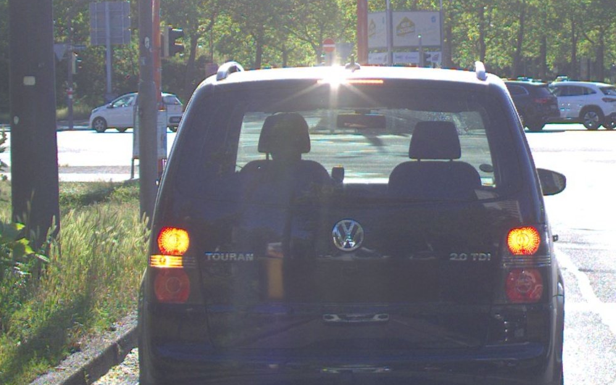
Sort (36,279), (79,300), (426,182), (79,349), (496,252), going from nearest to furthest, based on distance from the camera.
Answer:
(496,252)
(426,182)
(79,349)
(36,279)
(79,300)

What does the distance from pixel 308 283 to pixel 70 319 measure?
14.5 feet

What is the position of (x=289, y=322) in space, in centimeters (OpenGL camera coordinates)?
(-7, -49, -805)

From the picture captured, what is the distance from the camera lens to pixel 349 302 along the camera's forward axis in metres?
8.07

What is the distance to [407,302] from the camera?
806 cm

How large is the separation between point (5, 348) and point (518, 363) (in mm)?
4388

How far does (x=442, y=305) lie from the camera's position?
26.3ft

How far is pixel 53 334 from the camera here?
1213cm

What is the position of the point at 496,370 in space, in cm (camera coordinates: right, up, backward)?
(71, -67, -797)

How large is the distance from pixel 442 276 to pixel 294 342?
0.62 metres

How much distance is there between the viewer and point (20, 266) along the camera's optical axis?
12.8 meters

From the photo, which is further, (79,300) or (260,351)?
(79,300)

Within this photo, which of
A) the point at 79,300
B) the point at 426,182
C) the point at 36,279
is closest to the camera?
the point at 426,182

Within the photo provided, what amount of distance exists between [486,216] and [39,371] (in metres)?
3.29

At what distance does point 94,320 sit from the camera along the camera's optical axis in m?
12.3

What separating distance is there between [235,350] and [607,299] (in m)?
7.79

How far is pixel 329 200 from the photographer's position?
31.8 ft

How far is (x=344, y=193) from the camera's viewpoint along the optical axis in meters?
9.86

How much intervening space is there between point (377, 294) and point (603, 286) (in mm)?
8974

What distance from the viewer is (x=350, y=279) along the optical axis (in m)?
8.09

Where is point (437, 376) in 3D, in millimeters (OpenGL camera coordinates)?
(490, -690, -7987)

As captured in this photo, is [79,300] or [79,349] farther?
[79,300]

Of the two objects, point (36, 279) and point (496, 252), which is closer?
point (496, 252)
